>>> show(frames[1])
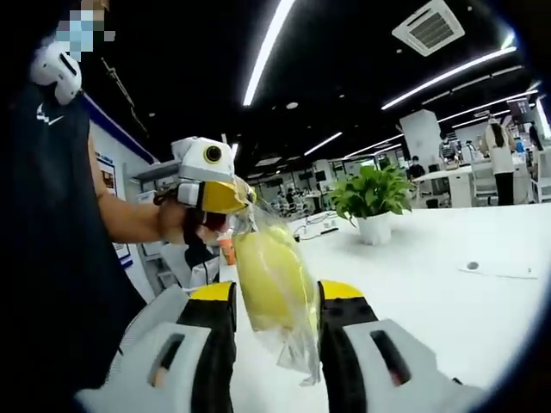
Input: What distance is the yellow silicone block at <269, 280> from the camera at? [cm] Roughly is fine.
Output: The depth is 10 cm.
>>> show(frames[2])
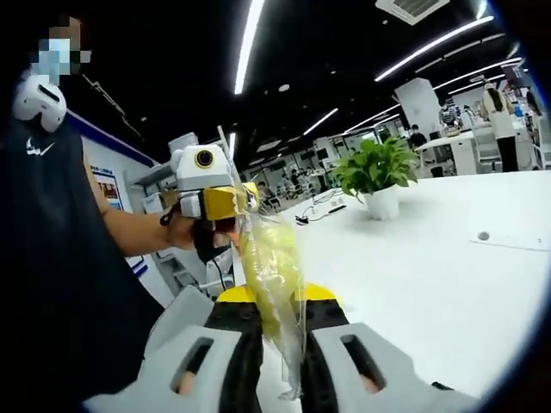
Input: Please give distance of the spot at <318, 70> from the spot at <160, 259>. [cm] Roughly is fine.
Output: approx 420 cm
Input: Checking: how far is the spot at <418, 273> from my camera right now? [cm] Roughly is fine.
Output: Close to 29 cm.
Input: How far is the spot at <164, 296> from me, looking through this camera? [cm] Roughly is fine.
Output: Around 180 cm.
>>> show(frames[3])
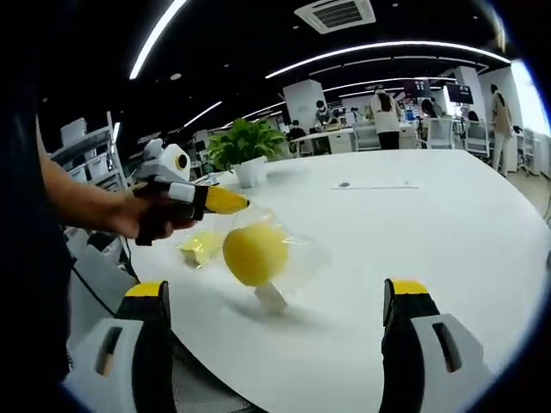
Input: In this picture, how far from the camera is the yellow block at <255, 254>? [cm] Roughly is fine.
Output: Roughly 19 cm from the viewpoint.
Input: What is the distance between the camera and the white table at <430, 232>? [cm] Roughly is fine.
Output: The white table at <430, 232> sits about 25 cm away.
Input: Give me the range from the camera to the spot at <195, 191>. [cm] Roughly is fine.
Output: I'd say 21 cm.
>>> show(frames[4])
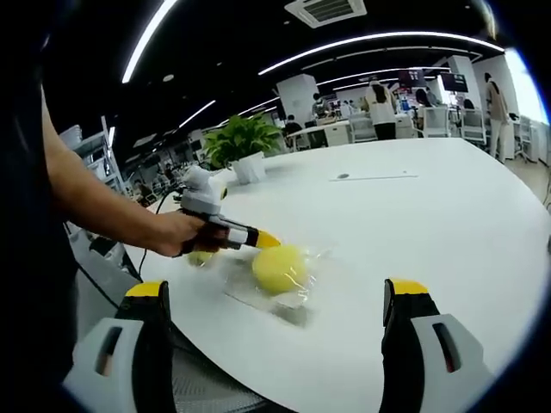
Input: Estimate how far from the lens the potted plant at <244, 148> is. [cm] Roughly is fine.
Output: 78 cm or so.
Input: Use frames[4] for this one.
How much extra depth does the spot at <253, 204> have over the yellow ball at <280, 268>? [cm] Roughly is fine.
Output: About 36 cm.
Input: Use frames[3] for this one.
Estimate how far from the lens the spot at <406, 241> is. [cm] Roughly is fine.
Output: 26 cm from the camera.
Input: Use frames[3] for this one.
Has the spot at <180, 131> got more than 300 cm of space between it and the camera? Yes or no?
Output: Yes.
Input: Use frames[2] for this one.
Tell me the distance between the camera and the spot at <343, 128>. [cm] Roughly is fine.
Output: 517 cm.
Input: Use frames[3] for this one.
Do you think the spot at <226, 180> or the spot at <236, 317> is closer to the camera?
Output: The spot at <236, 317> is nearer the lens.
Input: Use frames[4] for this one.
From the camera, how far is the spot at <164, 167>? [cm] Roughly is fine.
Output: About 506 cm from the camera.
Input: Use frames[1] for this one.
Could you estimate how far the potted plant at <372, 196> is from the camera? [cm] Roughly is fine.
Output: Its depth is about 59 cm.
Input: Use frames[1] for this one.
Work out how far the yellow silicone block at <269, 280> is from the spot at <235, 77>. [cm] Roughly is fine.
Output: Somewhere around 290 cm.
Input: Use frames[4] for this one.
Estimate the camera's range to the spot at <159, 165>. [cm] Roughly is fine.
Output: The camera is 498 cm from the spot at <159, 165>.
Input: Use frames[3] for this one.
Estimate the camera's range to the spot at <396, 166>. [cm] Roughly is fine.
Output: Around 62 cm.
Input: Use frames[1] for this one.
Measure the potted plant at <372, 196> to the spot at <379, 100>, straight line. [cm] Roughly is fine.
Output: roughly 429 cm
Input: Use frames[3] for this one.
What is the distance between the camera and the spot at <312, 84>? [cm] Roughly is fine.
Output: 484 cm, roughly.
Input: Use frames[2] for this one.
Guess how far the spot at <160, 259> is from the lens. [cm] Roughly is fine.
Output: Maybe 201 cm.
